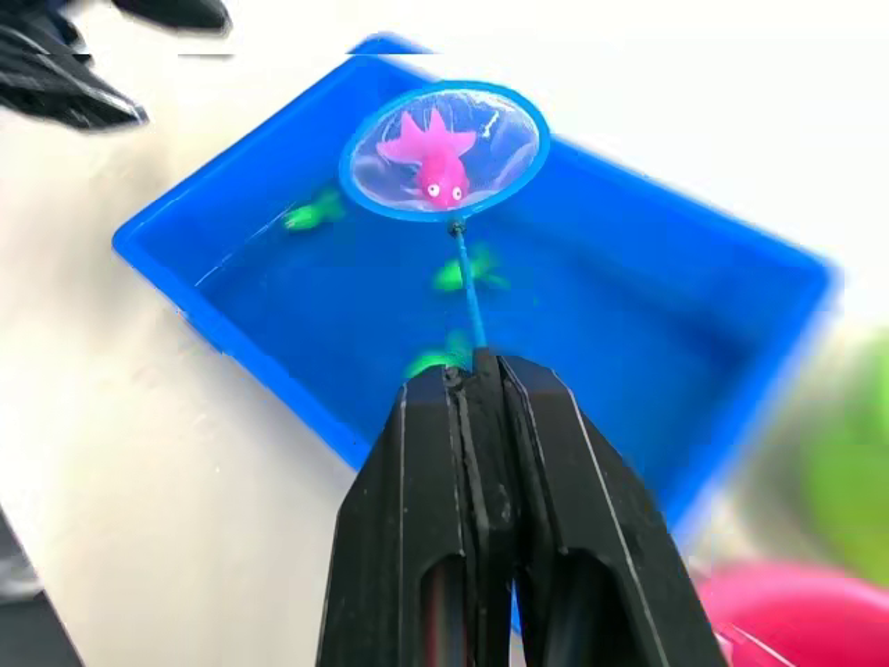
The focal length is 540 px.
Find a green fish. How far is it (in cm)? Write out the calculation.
Location: (303, 218)
Edge pixels: (284, 221), (340, 200)
Apparent size = sqrt((340 - 284)^2 + (221 - 200)^2) = 60 px
Actual size: about 3.7 cm
Depth = focal length * actual size / apparent size = 540 * 3.7 / 60 = 33.3 cm
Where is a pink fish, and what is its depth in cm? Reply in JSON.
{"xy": [436, 149], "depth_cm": 19.3}
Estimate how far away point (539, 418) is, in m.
0.07
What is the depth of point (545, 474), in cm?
6.1
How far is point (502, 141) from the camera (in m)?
0.19
